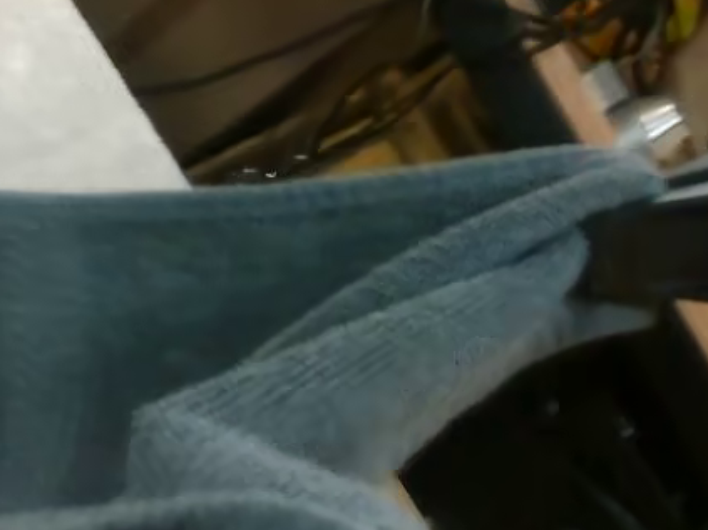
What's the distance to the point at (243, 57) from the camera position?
116.9 centimeters
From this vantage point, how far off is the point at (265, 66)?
115.4 centimeters
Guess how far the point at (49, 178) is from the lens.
52.7 centimeters
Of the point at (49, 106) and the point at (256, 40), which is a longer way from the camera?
the point at (256, 40)
